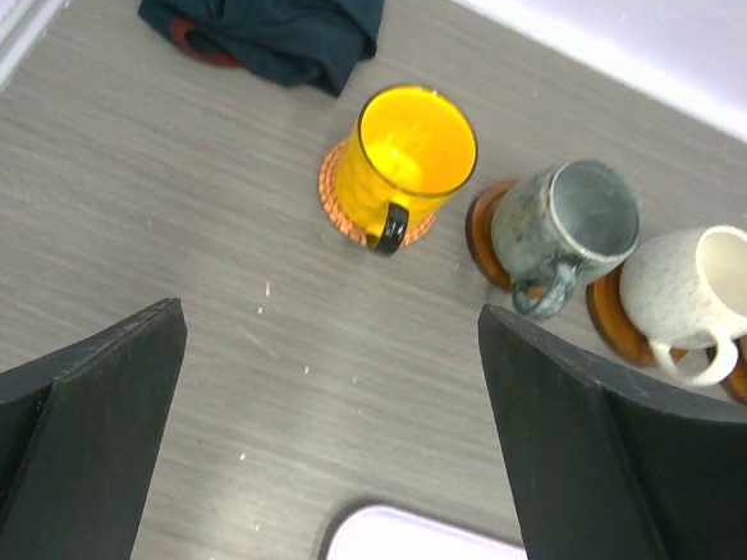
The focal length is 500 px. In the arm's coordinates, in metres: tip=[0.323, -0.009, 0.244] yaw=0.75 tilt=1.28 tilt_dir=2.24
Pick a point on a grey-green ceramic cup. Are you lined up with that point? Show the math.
Grey-green ceramic cup: pixel (589, 202)
Spot straight below the gripper: (248, 396)
Offset right in the image ≈ 0.241 m
Offset up in the image ≈ 0.143 m
Image right, in the arm's axes = (cos(yaw), sin(yaw)) = (cos(0.75), sin(0.75)) = (0.732, 0.682)
Image up, in the arm's axes = (-sin(yaw), cos(yaw)) = (-0.682, 0.732)
Move = offset right × image right + offset up × image up = 0.241 × (0.732, 0.682) + 0.143 × (-0.682, 0.732) = (0.079, 0.269) m
Goal = tip + move = (0.323, -0.009) + (0.079, 0.269) = (0.402, 0.260) m
Distance to move = √(0.079² + 0.269²) = 0.280 m
Lined up (within 0.02 m)? 0.280 ≥ 0.02, so no
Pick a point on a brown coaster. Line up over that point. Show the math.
Brown coaster: pixel (356, 233)
Spot straight below the gripper: (248, 396)
Offset right in the image ≈ 0.076 m
Offset up in the image ≈ 0.129 m
Image right, in the arm's axes = (cos(yaw), sin(yaw)) = (cos(0.75), sin(0.75)) = (0.732, 0.682)
Image up, in the arm's axes = (-sin(yaw), cos(yaw)) = (-0.682, 0.732)
Move = offset right × image right + offset up × image up = 0.076 × (0.732, 0.682) + 0.129 × (-0.682, 0.732) = (-0.032, 0.146) m
Goal = tip + move = (0.323, -0.009) + (-0.032, 0.146) = (0.291, 0.137) m
Distance to move = √((-0.032)² + 0.146²) = 0.149 m
Lined up to begin with (within 0.02 m)? 0.149 ≥ 0.02, so no
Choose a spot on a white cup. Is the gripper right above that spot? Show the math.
White cup: pixel (683, 288)
Spot straight below the gripper: (248, 396)
Offset right in the image ≈ 0.307 m
Offset up in the image ≈ 0.077 m
Image right, in the arm's axes = (cos(yaw), sin(yaw)) = (cos(0.75), sin(0.75)) = (0.732, 0.682)
Image up, in the arm's axes = (-sin(yaw), cos(yaw)) = (-0.682, 0.732)
Move = offset right × image right + offset up × image up = 0.307 × (0.732, 0.682) + 0.077 × (-0.682, 0.732) = (0.172, 0.266) m
Goal = tip + move = (0.323, -0.009) + (0.172, 0.266) = (0.495, 0.257) m
Distance to move = √(0.172² + 0.266²) = 0.317 m
Lined up (within 0.02 m)? 0.317 ≥ 0.02, so no
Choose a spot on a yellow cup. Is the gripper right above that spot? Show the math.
Yellow cup: pixel (409, 156)
Spot straight below the gripper: (248, 396)
Offset right in the image ≈ 0.117 m
Offset up in the image ≈ 0.194 m
Image right, in the arm's axes = (cos(yaw), sin(yaw)) = (cos(0.75), sin(0.75)) = (0.732, 0.682)
Image up, in the arm's axes = (-sin(yaw), cos(yaw)) = (-0.682, 0.732)
Move = offset right × image right + offset up × image up = 0.117 × (0.732, 0.682) + 0.194 × (-0.682, 0.732) = (-0.047, 0.222) m
Goal = tip + move = (0.323, -0.009) + (-0.047, 0.222) = (0.276, 0.213) m
Distance to move = √((-0.047)² + 0.222²) = 0.227 m
Lined up (within 0.02 m)? 0.227 ≥ 0.02, so no
